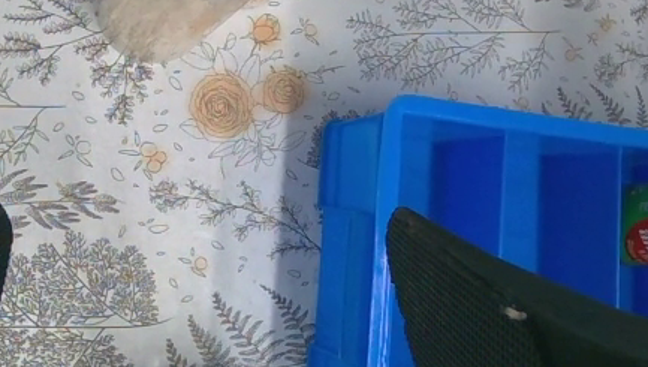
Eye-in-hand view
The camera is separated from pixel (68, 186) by 34 cm.
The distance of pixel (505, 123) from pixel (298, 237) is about 13 cm.
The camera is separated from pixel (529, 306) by 10 cm.
